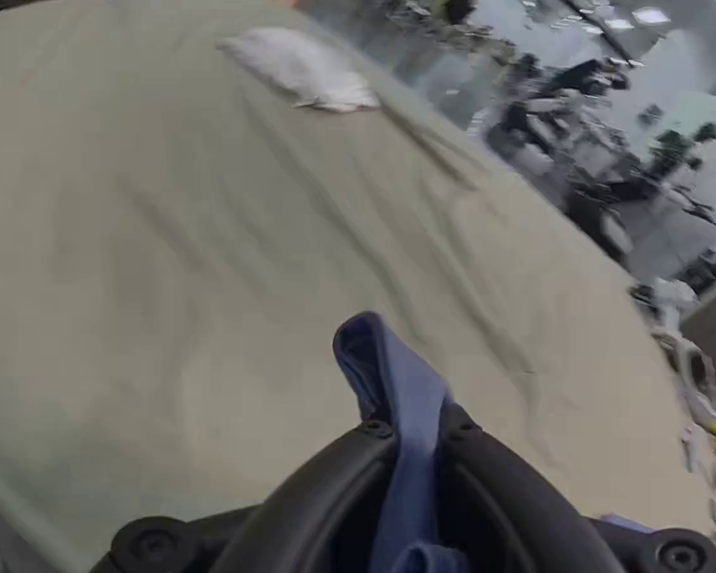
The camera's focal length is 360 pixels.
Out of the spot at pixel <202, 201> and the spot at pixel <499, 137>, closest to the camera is the spot at pixel <202, 201>.
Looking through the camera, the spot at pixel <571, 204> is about 247 centimeters away.
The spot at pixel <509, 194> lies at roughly 82 centimeters from the camera.
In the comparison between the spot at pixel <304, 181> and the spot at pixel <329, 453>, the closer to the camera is the spot at pixel <329, 453>.
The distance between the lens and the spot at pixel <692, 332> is 98 centimeters.
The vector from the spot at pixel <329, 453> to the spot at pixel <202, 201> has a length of 31 centimeters.
